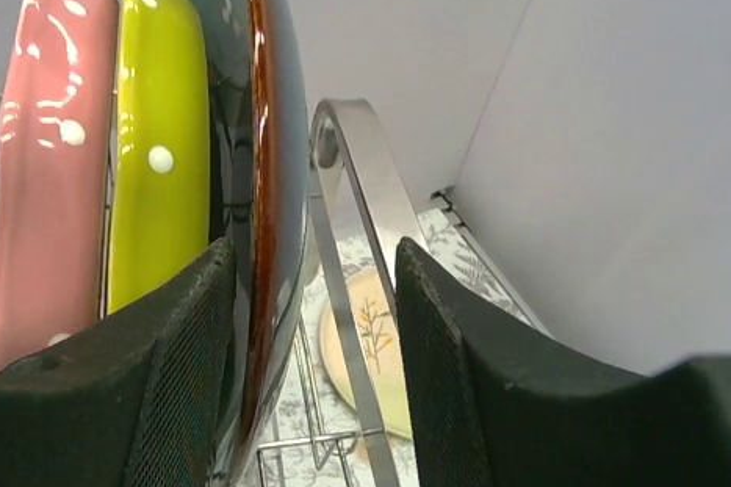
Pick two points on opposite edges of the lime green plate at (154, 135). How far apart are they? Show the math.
Real size ≈ 2.4 cm
Edges: (117, 136), (208, 140)
Size in the image = sqrt((208 - 117)^2 + (140 - 136)^2) = 91 px
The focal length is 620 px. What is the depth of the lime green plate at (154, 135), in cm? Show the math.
Depth = focal length * real size / size in the image = 620 * 2.4 / 91 = 16.4 cm
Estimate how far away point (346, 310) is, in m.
0.28
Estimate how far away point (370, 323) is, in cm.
68.8
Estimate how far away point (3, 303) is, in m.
0.14
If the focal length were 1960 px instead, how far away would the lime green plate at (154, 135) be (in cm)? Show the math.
Depth = focal length * real size / size in the image = 1960 * 2.4 / 91 = 51.7 cm
